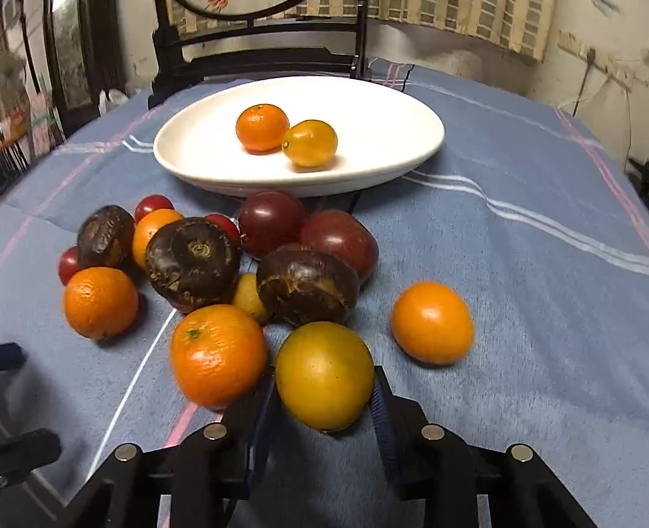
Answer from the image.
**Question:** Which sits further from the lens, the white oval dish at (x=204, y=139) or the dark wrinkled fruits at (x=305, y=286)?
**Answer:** From the camera's viewpoint, the farther of the dark wrinkled fruits at (x=305, y=286) and the white oval dish at (x=204, y=139) is the white oval dish.

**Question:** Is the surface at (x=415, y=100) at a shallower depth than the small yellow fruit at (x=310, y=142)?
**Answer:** no

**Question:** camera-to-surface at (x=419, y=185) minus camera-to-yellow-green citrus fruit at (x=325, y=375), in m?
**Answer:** The camera's distance to the surface at (x=419, y=185) is greater than its distance to the yellow-green citrus fruit at (x=325, y=375) by 0.127 metres.

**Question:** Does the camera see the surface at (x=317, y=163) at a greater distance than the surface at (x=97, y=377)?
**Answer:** yes

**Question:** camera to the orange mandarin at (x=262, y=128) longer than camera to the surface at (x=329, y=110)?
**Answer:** no

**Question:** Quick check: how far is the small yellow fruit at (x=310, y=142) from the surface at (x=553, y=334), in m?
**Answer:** The segment joining the small yellow fruit at (x=310, y=142) and the surface at (x=553, y=334) has a length of 0.197 metres.

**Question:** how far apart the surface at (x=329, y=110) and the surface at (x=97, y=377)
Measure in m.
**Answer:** Going straight from the surface at (x=329, y=110) to the surface at (x=97, y=377) covers 0.327 metres.

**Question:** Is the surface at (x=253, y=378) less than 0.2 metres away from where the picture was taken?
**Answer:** yes

